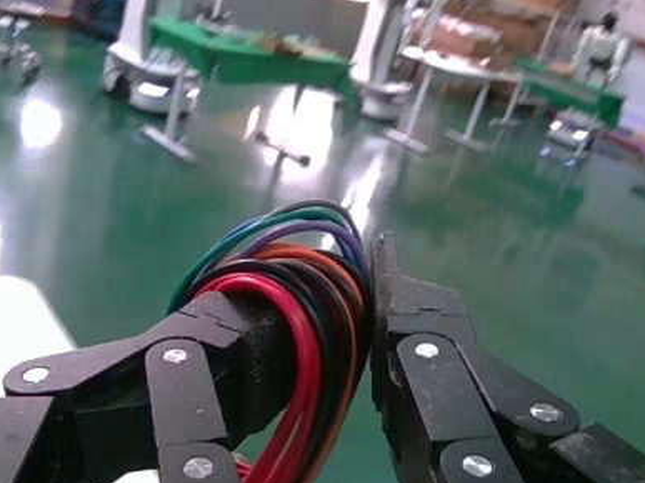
Find the distance between the point at (162,267) and the camera. 2.57 meters
Find the distance between the point at (575,275) and the camera. 3.74 meters
Find the distance between the point at (587,337) and the camera. 3.17 meters
Find the distance between the point at (284,122) and the camera. 4.59 meters
Find the distance between the point at (597,17) and the camera. 6.48 meters
Find the distance between the point at (309,137) and the camera. 4.51 meters
